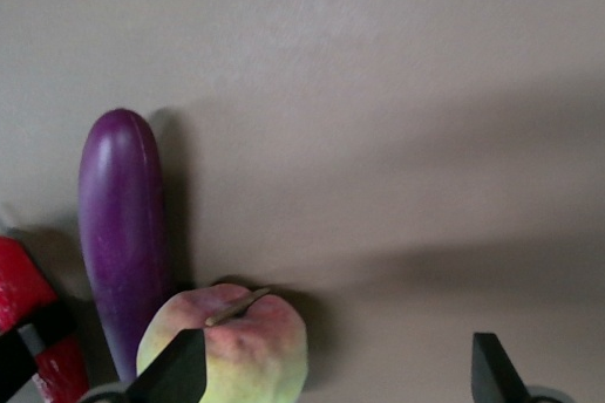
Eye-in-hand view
Q1. Seen from the camera, would moving rightward make the gripper's sideways miss of the red chili pepper at (24, 292) worse?
A1. yes

Q2. Suppose the red chili pepper at (24, 292) was the goal and the gripper had been traveling to the left as the camera sees it. Has it overshot or stopped short?
A2. stopped short

Q3. If fog creeps into the image from the bottom edge, which of the eggplant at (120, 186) or the red chili pepper at (24, 292) is swallowed first?
A3. the red chili pepper

